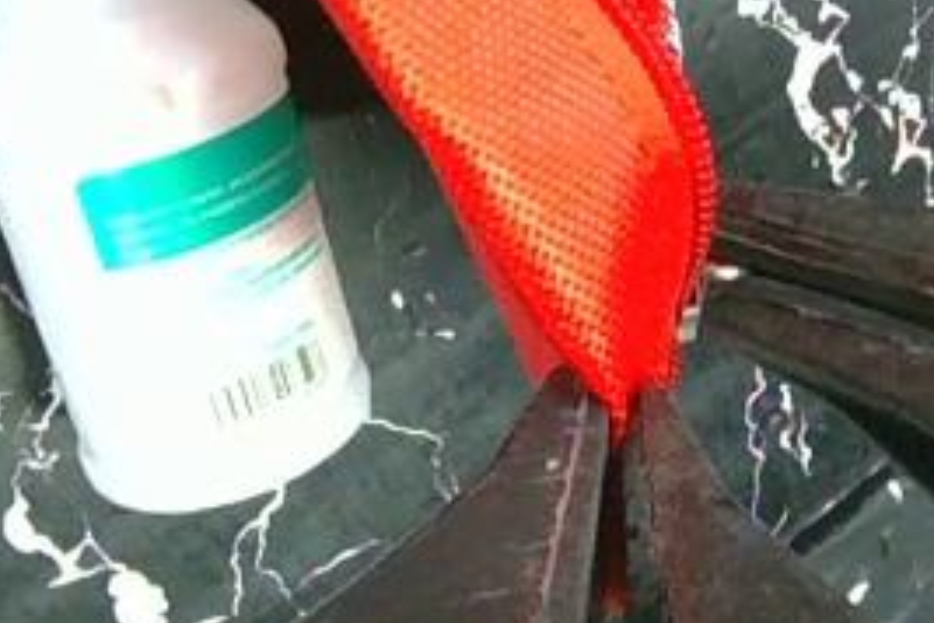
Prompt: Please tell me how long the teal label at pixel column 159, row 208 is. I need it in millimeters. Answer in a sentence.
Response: The longest visible dimension of the teal label at pixel column 159, row 208 is 31 millimetres.

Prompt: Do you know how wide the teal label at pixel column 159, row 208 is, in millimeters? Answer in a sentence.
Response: The teal label at pixel column 159, row 208 measures 13 millimetres across.

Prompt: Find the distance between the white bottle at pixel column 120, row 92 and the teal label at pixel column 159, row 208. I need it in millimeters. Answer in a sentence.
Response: The distance of the white bottle at pixel column 120, row 92 from the teal label at pixel column 159, row 208 is about 16 millimetres.

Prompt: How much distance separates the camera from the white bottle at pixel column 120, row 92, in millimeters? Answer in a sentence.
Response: From where the picture was taken, the white bottle at pixel column 120, row 92 is about 179 millimetres away.

